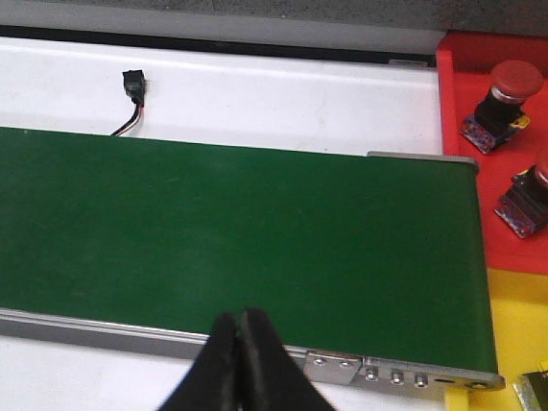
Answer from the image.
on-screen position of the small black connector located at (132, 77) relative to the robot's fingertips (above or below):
above
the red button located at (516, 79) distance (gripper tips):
14.0 inches
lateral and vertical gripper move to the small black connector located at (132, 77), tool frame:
4.4 inches left; 1.5 inches up
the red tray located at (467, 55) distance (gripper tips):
17.5 inches
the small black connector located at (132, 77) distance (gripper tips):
16.5 inches
